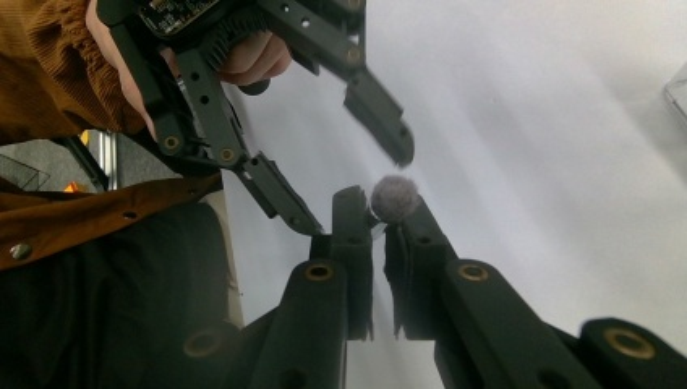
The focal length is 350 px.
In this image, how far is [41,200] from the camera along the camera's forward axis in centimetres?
36.3

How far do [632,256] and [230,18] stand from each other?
23.9 centimetres

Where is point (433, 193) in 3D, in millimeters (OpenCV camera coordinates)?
(61, 0, 239)

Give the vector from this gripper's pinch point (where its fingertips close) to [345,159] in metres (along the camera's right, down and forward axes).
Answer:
(-0.007, -0.032, 0.156)

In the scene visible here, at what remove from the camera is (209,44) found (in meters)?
0.148

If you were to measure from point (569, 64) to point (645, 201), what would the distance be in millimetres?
103

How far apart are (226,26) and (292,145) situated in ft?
0.468

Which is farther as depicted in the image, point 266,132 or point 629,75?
point 266,132

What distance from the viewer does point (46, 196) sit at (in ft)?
1.269

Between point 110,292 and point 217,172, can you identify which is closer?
point 110,292

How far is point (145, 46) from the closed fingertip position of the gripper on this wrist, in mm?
117

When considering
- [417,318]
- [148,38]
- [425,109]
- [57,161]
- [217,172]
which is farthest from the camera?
[57,161]

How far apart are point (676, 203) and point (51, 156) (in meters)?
1.843

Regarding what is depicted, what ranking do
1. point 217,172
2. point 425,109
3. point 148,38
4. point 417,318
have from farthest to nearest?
point 217,172 → point 425,109 → point 148,38 → point 417,318

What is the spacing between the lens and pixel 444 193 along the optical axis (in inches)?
9.31

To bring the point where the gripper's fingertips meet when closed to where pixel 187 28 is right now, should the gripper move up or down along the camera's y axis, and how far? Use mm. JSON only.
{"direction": "up", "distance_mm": 72}

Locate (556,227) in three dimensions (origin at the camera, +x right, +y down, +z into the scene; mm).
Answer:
(127, 20, 209)

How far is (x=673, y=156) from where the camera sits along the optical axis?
20.2 centimetres

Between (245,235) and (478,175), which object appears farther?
(245,235)

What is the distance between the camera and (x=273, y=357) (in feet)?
0.166

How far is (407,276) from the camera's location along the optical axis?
0.262 feet

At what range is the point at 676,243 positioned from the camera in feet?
0.618

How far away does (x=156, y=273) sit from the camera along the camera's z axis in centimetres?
33.0

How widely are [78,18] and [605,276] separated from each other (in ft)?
1.130

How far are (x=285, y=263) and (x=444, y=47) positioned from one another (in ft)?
0.671

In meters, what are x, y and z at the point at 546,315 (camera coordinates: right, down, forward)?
(0.114, 0.068, 0.196)

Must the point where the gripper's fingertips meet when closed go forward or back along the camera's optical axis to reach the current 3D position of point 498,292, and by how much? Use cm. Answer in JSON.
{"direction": "back", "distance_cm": 4.8}
